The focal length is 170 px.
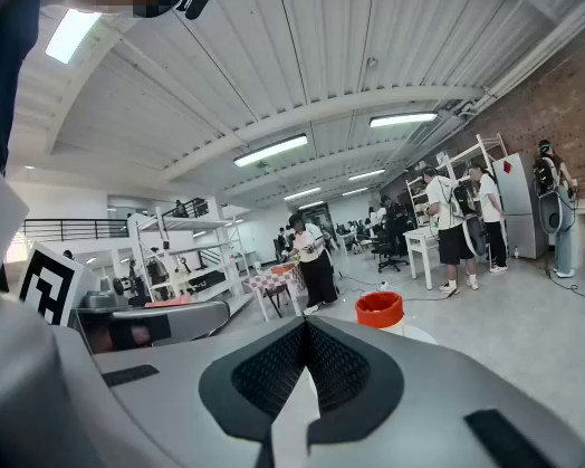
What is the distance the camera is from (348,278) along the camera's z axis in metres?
3.222

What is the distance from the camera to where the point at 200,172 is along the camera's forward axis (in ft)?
9.535

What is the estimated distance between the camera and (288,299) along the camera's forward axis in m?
3.043

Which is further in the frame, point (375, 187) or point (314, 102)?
point (375, 187)

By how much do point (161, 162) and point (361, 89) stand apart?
312.0 cm

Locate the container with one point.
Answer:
(379, 307)

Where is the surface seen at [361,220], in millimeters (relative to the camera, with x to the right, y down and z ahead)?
(2259, -441, 5251)

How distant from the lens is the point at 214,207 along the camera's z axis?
12.245ft

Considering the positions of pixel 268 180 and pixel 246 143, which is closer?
pixel 246 143

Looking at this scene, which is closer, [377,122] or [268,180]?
[377,122]

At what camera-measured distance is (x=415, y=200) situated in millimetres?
4087

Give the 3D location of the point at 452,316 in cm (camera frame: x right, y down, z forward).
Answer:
(153.7, 82.4, 112.6)

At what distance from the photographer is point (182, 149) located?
83.91 inches

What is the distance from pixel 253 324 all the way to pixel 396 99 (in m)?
3.890

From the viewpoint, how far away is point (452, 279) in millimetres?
1388

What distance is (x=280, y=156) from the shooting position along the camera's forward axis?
330.7cm

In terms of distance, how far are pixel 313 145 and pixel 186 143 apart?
225.5cm

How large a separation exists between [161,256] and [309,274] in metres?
1.996
